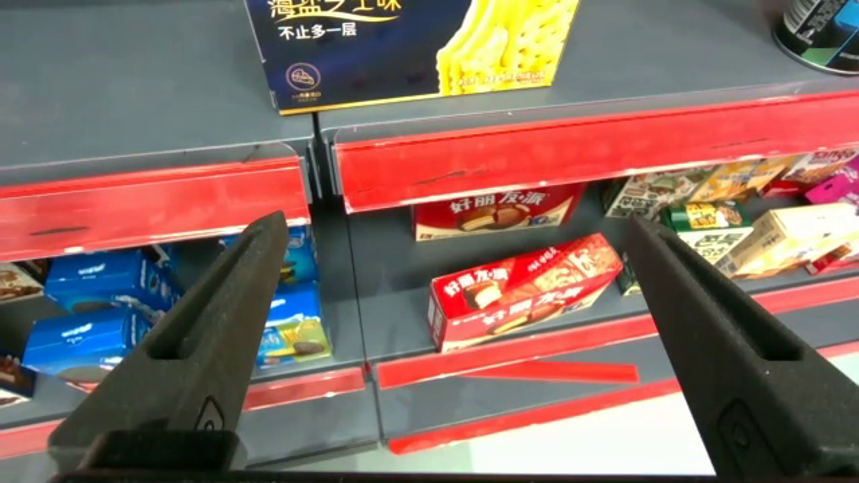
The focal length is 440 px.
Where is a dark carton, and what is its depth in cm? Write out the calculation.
Position in the image: (403, 47)
Edges: (261, 57), (560, 57)
Size in the image = 560 - 261 = 299 px
True size ~ 15.8 cm
Depth = focal length * true size / size in the image = 440 * 15.8 / 299 = 23.3 cm
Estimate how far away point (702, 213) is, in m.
0.536
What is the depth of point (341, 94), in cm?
23.6
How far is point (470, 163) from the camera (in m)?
0.251
